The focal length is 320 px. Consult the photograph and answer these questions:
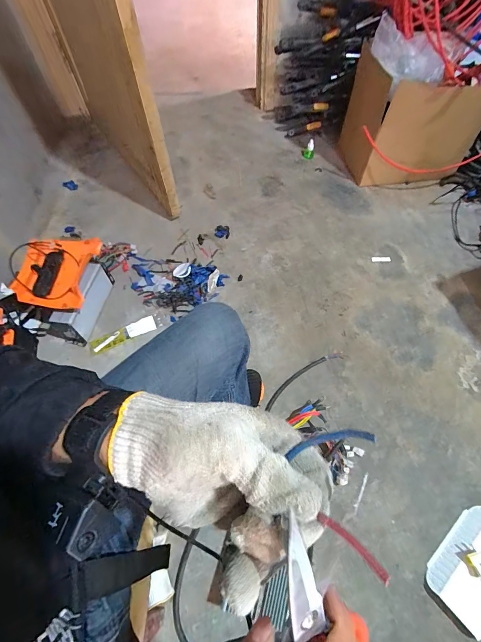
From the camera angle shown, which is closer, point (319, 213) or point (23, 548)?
point (23, 548)

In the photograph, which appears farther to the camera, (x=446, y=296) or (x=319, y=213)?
(x=319, y=213)

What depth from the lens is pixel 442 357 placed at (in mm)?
965

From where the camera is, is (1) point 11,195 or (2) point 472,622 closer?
(2) point 472,622

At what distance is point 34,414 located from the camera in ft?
0.782

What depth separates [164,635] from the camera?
659mm

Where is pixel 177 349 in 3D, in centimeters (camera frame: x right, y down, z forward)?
(-8.5, 3.9, 44.7)

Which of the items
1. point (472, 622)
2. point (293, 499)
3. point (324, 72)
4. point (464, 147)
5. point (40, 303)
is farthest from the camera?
point (324, 72)

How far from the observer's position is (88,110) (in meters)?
1.648

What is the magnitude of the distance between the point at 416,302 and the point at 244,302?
0.585m

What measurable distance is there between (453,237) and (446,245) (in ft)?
0.194

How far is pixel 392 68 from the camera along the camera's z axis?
3.537 feet

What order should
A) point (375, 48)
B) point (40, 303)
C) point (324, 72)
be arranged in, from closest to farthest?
point (40, 303) < point (375, 48) < point (324, 72)

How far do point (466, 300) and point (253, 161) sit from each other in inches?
42.40

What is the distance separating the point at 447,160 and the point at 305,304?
912mm

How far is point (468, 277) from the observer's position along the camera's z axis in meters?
1.114

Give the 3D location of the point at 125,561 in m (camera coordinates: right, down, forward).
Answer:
(-0.129, 0.272, 0.368)

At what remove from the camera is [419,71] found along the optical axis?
3.567 feet

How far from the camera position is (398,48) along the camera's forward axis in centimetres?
103.6

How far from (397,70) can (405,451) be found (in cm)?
123.9

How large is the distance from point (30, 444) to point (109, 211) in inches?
48.55

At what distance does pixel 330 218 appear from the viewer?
4.244 ft

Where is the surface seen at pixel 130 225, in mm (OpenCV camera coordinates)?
(-415, -361, 1260)
